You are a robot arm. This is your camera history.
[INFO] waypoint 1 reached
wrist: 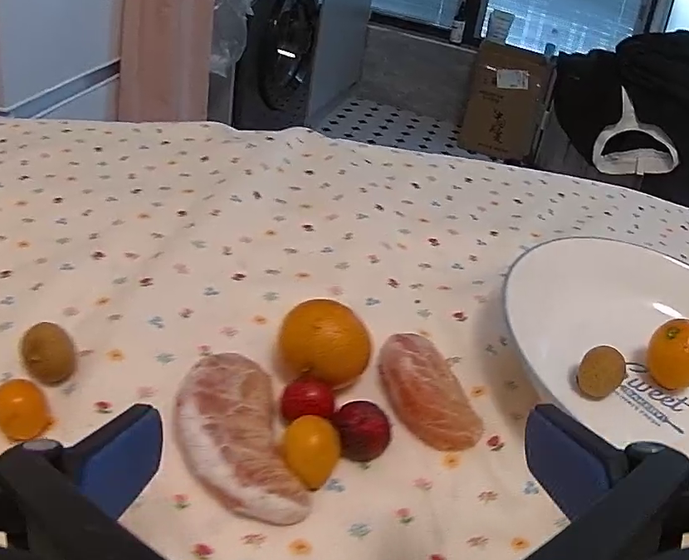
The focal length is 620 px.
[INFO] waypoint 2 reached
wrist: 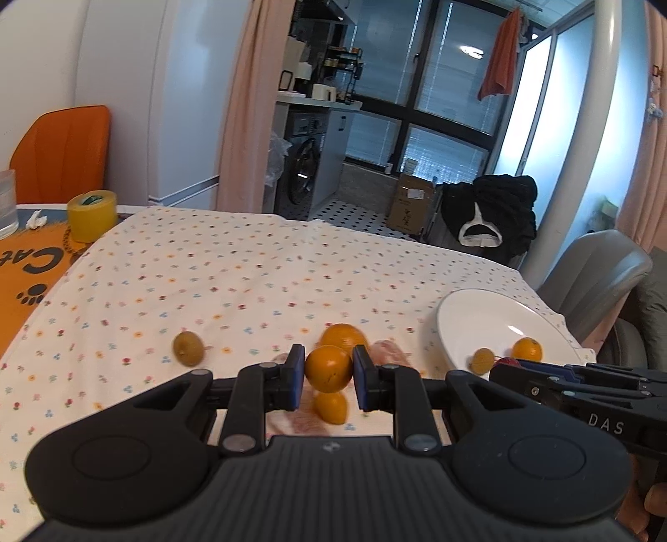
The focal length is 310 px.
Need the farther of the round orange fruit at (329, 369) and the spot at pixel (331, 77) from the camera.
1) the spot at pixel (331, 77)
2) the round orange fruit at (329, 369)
1
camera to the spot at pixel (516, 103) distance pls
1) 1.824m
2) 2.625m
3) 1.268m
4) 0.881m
1
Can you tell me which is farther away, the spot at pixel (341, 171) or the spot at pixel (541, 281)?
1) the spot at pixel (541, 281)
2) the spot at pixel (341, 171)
2
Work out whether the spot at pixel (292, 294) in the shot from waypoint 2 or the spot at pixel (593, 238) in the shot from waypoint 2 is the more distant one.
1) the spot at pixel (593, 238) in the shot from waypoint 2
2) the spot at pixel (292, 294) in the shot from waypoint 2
1
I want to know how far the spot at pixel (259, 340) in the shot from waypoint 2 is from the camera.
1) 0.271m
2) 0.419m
1
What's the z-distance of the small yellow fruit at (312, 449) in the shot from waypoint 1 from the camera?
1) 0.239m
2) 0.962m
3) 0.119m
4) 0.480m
1
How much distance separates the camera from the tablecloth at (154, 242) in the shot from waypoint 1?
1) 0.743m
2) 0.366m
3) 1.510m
2
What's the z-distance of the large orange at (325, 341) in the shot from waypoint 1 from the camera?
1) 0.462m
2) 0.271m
2
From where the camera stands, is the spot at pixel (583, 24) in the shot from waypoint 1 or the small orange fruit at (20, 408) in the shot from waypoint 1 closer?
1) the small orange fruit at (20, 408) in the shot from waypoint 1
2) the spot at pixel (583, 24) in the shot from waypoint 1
1
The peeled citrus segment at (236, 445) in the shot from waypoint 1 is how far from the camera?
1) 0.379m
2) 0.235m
2
